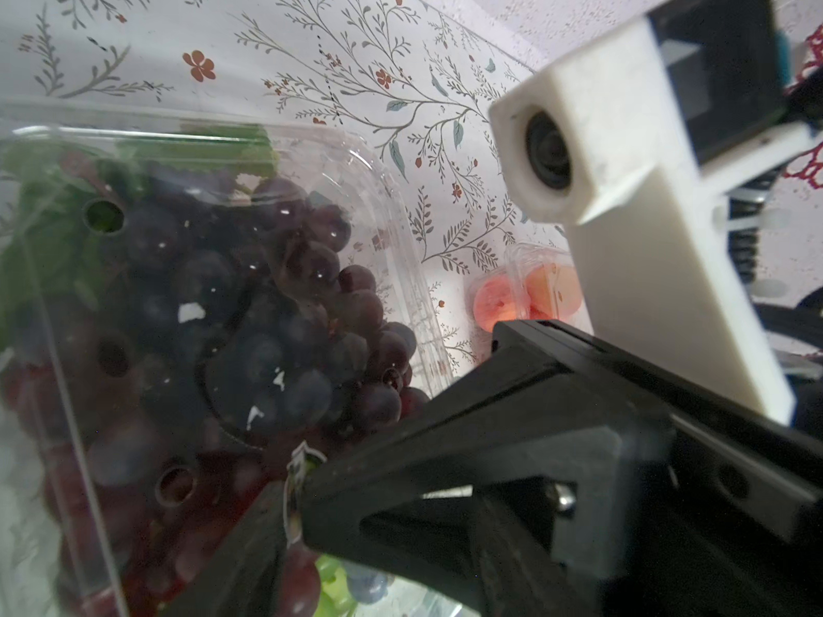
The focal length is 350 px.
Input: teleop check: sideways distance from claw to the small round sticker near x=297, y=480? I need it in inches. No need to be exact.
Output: 1 to the left
